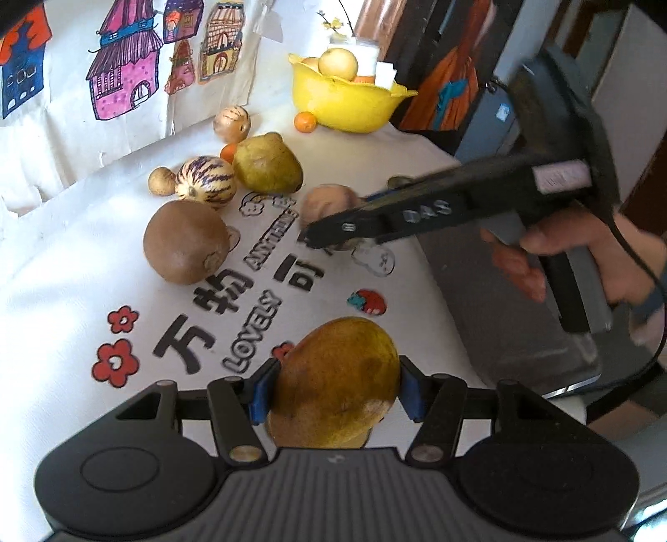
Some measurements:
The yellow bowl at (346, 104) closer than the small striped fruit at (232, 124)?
No.

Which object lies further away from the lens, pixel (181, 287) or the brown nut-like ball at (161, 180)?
The brown nut-like ball at (161, 180) is deeper.

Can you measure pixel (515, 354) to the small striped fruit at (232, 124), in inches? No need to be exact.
I'd say 15 in.

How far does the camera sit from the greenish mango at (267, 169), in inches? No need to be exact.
Its depth is about 10 in.

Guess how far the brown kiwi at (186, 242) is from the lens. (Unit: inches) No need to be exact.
I'd estimate 7 in.

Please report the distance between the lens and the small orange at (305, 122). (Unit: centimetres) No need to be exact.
It's about 41 cm away.

